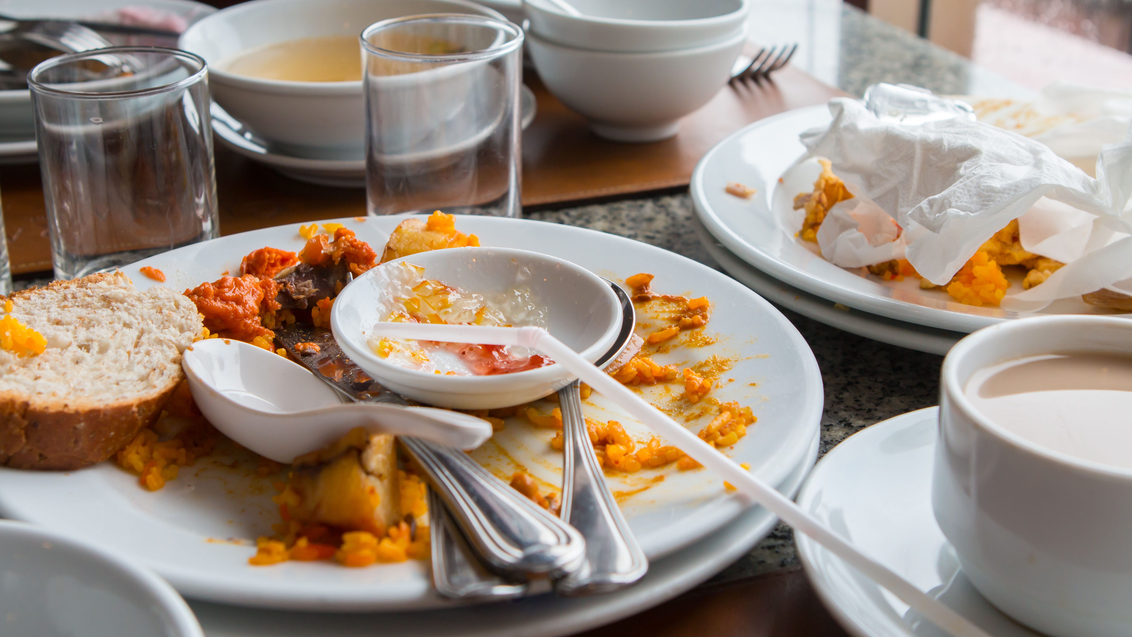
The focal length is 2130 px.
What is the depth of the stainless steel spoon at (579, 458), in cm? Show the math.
Opposite edges: (608, 281), (604, 592)
True size across the line of sight ~ 9.6 cm
Size in the image = sqrt((608 - 604)**2 + (592 - 281)**2) = 311 px
Distance from the camera = focal length * true size / size in the image = 2130 * 9.6 / 311 = 65.7 cm
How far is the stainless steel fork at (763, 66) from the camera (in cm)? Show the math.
Opposite edges: (729, 83), (798, 43)
True size across the line of sight ~ 4.0 cm
Size in the image = sqrt((798 - 729)**2 + (83 - 43)**2) = 80 px
Distance from the camera = focal length * true size / size in the image = 2130 * 4.0 / 80 = 106.5 cm
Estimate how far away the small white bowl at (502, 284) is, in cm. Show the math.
Opposite edges: (332, 327), (621, 327)
True size across the line of sight ~ 10.1 cm
Size in the image = 621 - 332 = 289 px
Distance from the camera = focal length * true size / size in the image = 2130 * 10.1 / 289 = 74.4 cm
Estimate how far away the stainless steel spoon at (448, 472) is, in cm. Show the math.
Opposite edges: (276, 330), (573, 572)
True size across the line of sight ~ 11.8 cm
Size in the image = sqrt((573 - 276)**2 + (572 - 330)**2) = 383 px
Distance from the camera = focal length * true size / size in the image = 2130 * 11.8 / 383 = 65.6 cm
